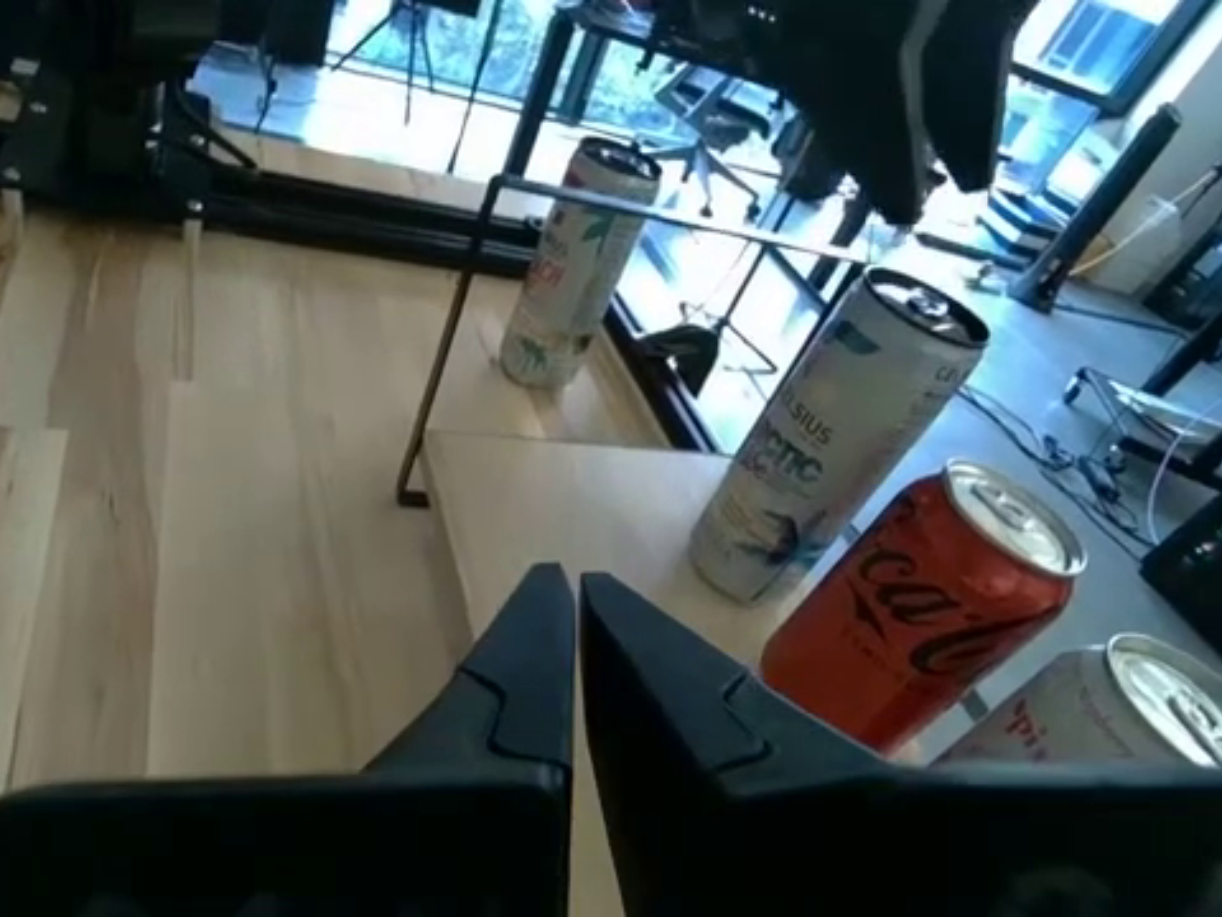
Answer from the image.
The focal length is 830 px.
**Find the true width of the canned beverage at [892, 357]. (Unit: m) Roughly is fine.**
0.05 m

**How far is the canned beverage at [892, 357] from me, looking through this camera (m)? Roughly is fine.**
0.31 m

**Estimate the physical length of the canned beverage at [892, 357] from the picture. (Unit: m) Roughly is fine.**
0.16 m

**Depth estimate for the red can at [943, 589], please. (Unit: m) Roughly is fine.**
0.28 m

